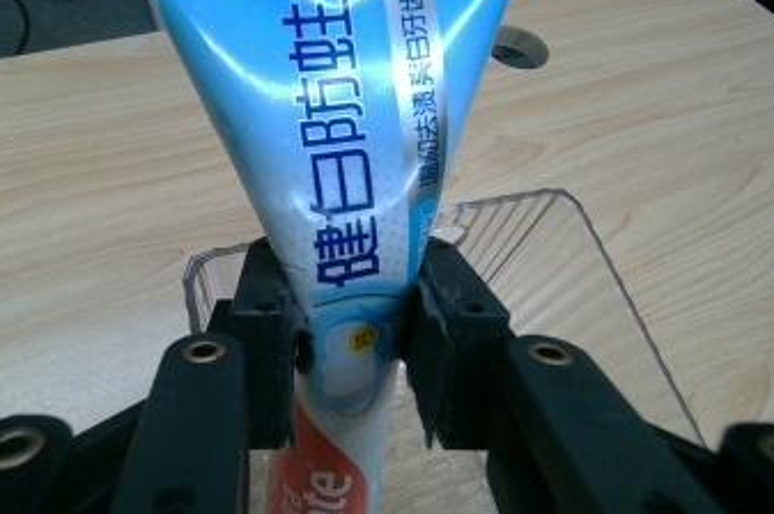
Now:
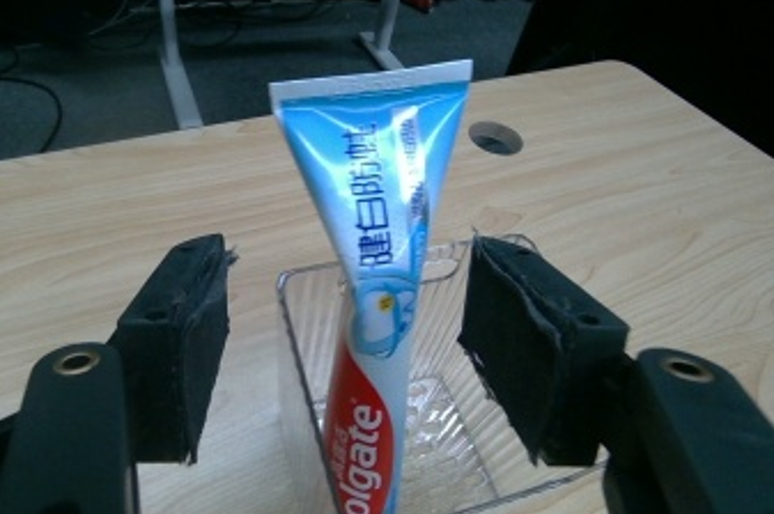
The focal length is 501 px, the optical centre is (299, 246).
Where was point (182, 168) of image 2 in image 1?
[123, 87]
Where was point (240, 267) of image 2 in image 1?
[188, 215]
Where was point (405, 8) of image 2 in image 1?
out of view
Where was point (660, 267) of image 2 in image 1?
[710, 211]
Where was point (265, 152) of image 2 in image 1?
hidden
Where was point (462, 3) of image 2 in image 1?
out of view
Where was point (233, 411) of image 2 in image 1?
hidden
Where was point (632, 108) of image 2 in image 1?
[686, 9]
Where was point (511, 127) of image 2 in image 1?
[535, 33]
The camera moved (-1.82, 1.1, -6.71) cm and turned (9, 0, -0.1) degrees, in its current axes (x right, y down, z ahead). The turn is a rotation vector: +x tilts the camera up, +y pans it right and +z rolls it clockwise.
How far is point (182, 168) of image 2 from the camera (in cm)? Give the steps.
Same point in image 1: (123, 87)
Lens distortion: small
Without the rotation = (123, 87) rotated by (-9, 0, 0.1) degrees = (130, 170)
Parallax in x = 130 - 182 = -52 px
Pixels from centre = 130 - 299 = -169 px
Depth = (focal length * move right - pixels from centre * move ahead) / parallax = (501 * (-1.82) - (-169) * (-6.71)) / (-52) = (-911.82 - 1133.99) / (-52) = -2045.81 / (-52) = 39.3 cm
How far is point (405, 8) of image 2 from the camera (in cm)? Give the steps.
Same point in image 1: out of view, so can't triangulate
Depth by eye ~ 208.6 cm
